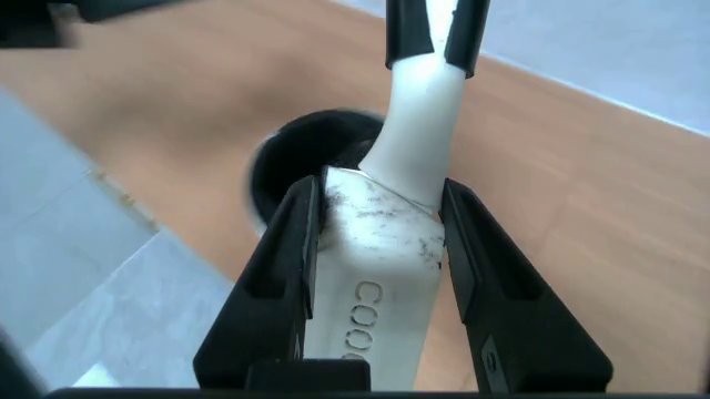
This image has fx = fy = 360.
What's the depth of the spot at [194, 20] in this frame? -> 0.790m.
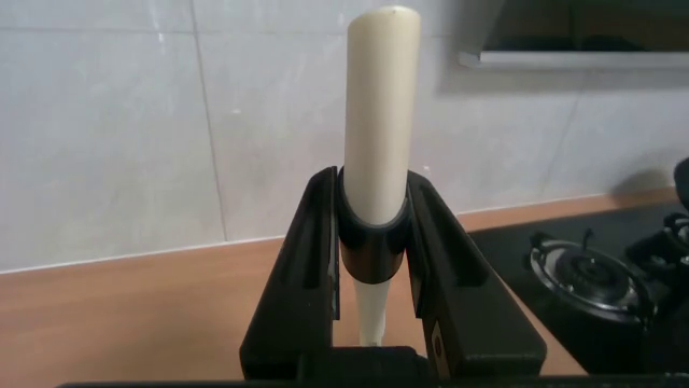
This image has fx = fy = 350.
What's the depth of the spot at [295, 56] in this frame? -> 0.535m.
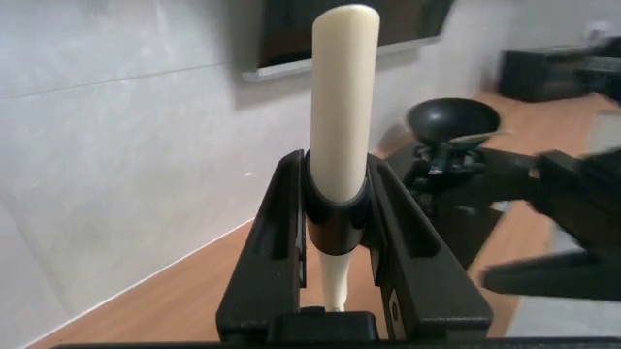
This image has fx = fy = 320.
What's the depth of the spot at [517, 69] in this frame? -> 1.387m.
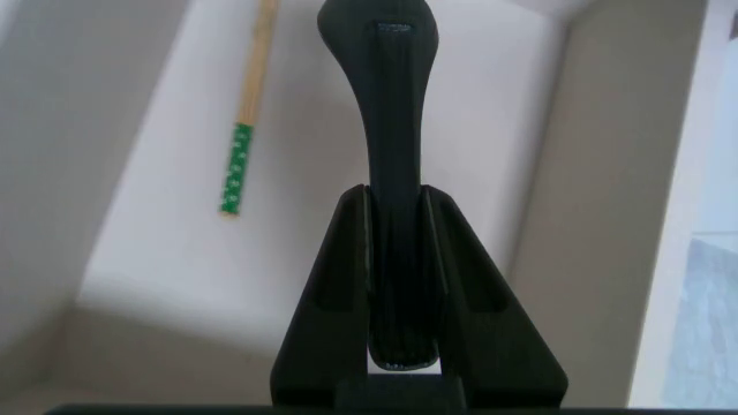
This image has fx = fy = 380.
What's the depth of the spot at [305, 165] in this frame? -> 0.328m.
